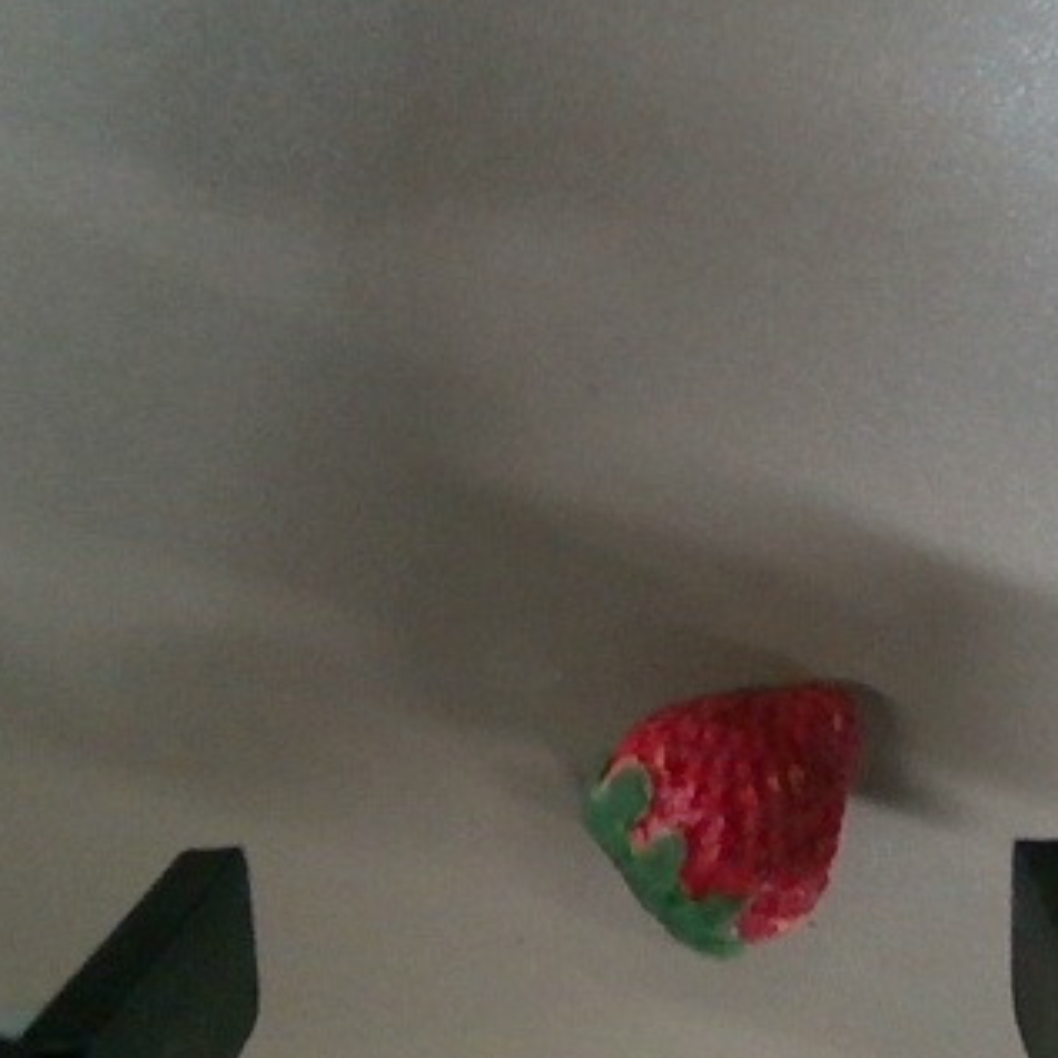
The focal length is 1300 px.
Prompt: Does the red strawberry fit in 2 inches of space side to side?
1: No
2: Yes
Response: 2: Yes

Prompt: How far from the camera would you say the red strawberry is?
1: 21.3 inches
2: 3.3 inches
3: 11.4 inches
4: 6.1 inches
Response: 4: 6.1 inches

